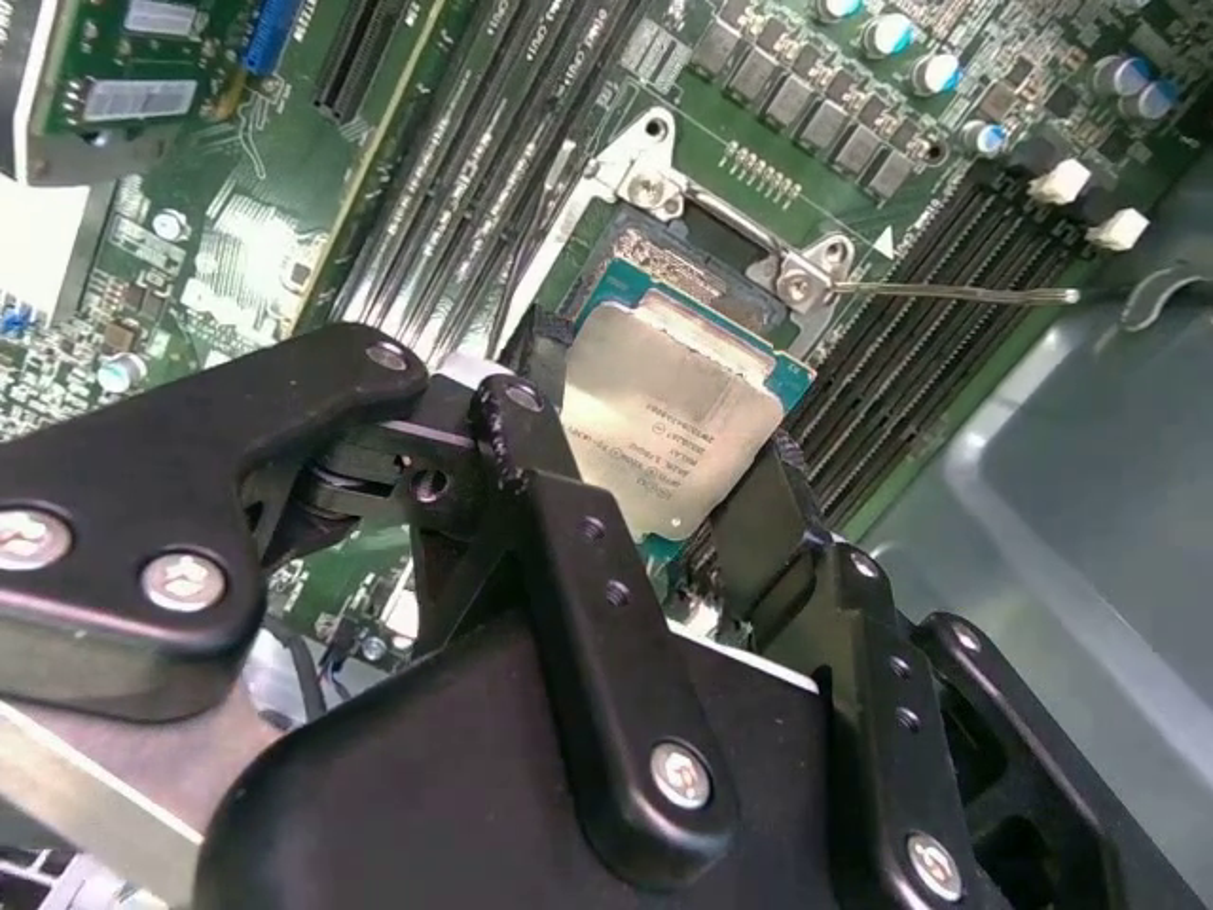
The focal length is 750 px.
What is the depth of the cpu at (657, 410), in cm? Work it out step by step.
Real size ≈ 4.3 cm
Endpoints: (566, 352), (747, 467)
Size in pixels = √((747 - 566)² + (467 - 352)²) = 214 px
Distance from the camera = focal length · real size / size in pixels = 750 · 4.3 / 214 = 15.1 cm
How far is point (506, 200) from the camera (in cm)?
18.9
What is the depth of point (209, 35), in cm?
14.7
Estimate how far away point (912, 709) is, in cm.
9.0
